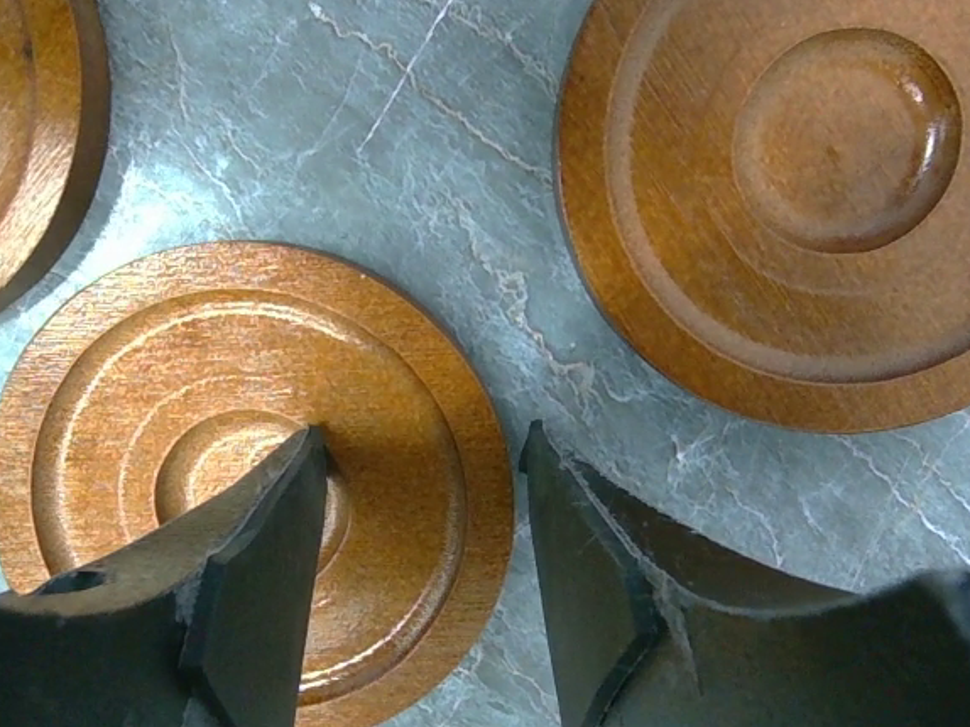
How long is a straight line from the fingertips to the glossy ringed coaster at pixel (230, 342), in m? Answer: About 0.044 m.
